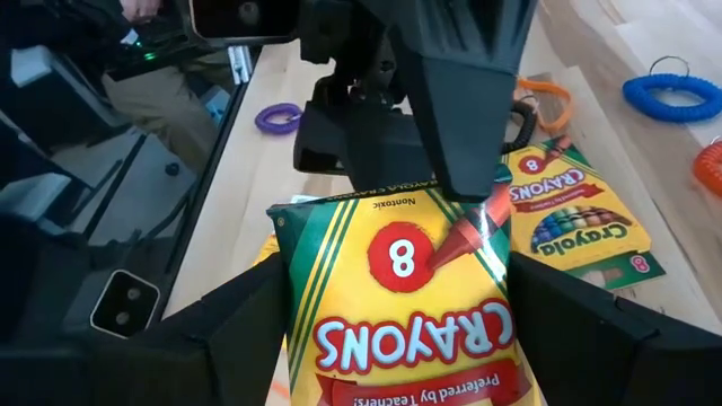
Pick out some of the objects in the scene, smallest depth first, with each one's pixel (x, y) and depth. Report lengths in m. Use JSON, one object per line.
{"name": "blue coil bracelet", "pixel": [636, 93], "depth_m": 0.274}
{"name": "orange coil bracelet", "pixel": [560, 123], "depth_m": 0.285}

